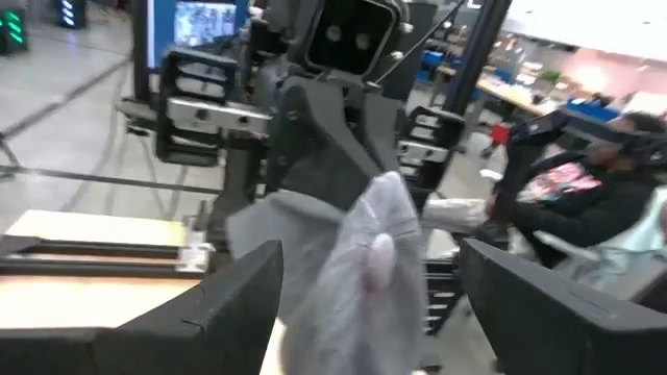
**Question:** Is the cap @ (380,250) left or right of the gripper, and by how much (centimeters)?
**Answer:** right by 0.4 cm

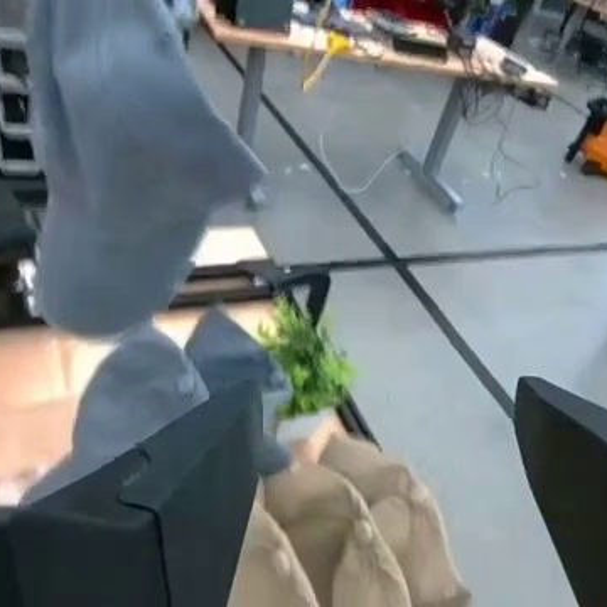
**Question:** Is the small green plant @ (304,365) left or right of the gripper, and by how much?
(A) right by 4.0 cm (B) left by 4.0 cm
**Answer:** B

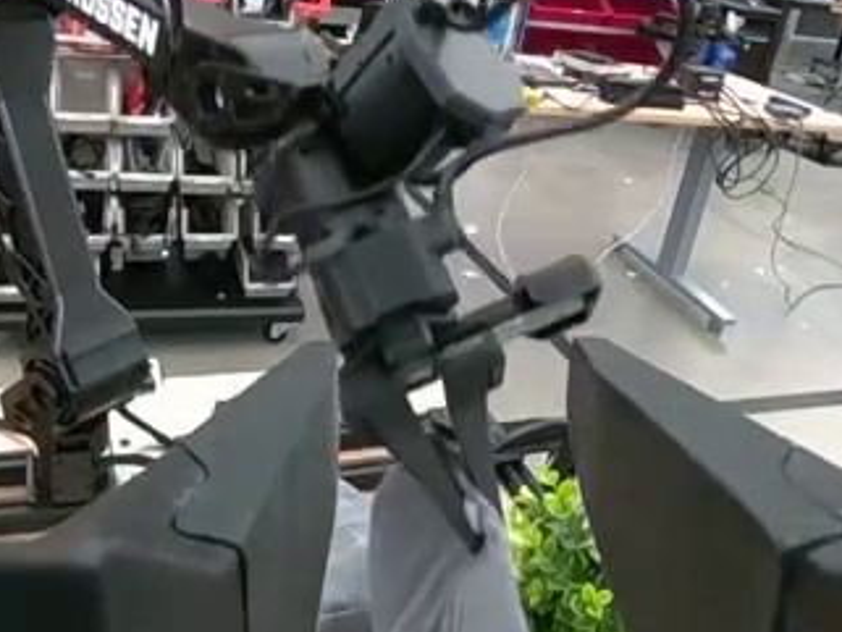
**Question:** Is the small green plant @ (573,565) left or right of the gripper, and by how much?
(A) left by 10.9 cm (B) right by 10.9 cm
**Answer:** B

